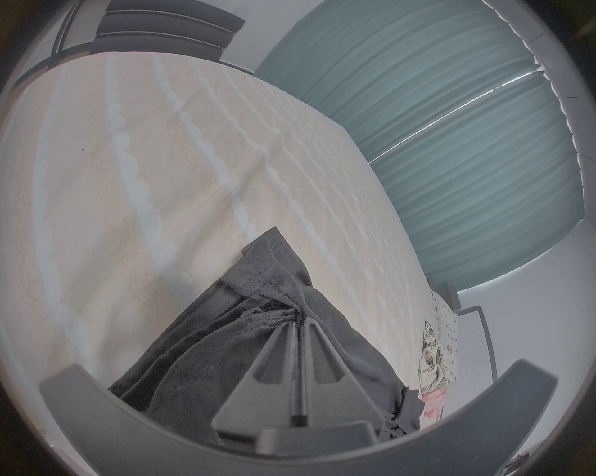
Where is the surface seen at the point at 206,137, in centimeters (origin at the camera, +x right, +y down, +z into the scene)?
(-9.8, -10.9, 14.2)

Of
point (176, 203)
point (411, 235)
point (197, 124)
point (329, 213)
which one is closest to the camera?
point (176, 203)

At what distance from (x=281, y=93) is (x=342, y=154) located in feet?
0.94

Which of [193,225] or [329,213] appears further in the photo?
[329,213]

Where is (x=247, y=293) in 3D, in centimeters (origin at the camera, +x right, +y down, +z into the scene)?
(-3.6, 4.0, 11.0)

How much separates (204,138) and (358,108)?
1.53m

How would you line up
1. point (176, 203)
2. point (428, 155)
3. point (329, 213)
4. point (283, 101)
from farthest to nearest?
point (428, 155) → point (283, 101) → point (329, 213) → point (176, 203)

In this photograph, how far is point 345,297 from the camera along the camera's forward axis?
0.20 m

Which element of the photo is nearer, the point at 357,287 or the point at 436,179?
the point at 357,287

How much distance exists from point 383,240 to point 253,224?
41.8 centimetres

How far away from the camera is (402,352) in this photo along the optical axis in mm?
285

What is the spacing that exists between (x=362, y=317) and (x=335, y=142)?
0.58 metres

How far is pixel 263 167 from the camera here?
186 millimetres

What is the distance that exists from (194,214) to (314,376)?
0.410ft

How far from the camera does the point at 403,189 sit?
48.90 inches

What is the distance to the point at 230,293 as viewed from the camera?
0.10 m

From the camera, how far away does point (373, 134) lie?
45.01 inches

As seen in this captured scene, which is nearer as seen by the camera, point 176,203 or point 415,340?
point 176,203

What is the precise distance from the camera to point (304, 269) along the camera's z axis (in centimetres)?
15.5

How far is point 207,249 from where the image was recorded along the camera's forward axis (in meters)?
0.11

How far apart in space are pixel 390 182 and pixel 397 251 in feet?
3.35

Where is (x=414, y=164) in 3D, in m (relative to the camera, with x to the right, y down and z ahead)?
(0.988, -0.628, 1.103)

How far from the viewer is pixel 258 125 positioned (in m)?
0.22
